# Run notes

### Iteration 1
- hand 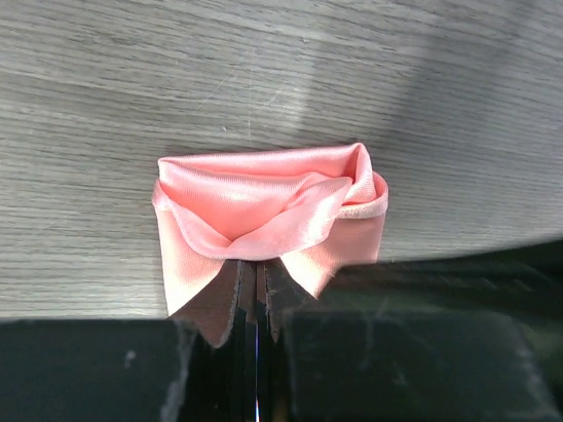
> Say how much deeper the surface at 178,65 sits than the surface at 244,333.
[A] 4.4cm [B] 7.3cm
[A]
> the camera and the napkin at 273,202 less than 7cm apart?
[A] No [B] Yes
[A]
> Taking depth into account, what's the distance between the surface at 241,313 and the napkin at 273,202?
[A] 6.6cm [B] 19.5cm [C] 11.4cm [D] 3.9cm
[A]
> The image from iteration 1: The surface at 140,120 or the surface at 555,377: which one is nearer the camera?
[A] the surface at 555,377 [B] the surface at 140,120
[A]

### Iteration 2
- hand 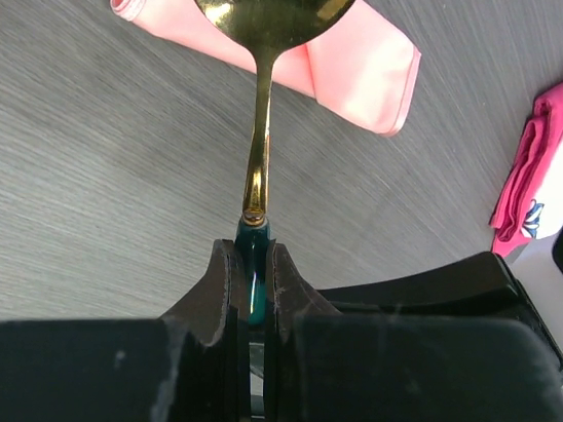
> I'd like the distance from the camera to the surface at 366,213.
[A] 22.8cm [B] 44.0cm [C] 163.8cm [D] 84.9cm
[B]
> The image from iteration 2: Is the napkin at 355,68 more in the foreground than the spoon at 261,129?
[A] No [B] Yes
[A]
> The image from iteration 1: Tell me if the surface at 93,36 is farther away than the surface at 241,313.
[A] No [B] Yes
[B]
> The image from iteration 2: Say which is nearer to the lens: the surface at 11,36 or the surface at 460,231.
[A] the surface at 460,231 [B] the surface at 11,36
[B]
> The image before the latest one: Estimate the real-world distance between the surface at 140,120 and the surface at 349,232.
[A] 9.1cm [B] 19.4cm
[A]
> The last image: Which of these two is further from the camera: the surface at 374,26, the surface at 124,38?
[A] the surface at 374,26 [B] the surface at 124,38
[A]
